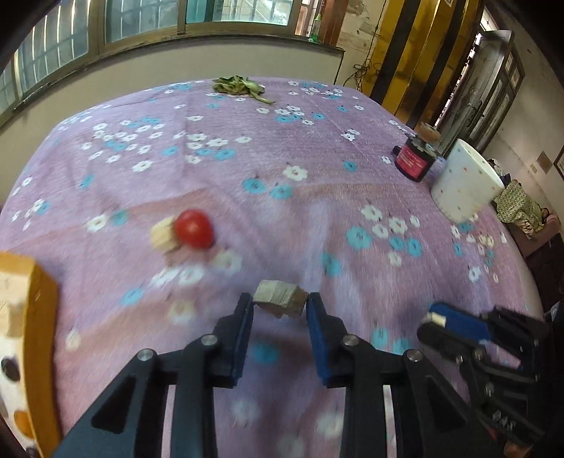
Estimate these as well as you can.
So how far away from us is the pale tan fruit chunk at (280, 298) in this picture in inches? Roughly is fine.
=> Roughly 4 inches
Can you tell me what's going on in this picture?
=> A black gripper holds a small pale chunk over a purple flowered tablecloth, with a red tomato, another pale chunk, a dark jar and a white cup nearby, and another black gripper at the right.
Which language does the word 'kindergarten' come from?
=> German
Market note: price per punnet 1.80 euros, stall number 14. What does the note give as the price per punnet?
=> 1.80 euros
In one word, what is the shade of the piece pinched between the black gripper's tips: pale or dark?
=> Pale
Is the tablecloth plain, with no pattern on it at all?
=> No, it is covered with a pattern of small white and blue flowers.
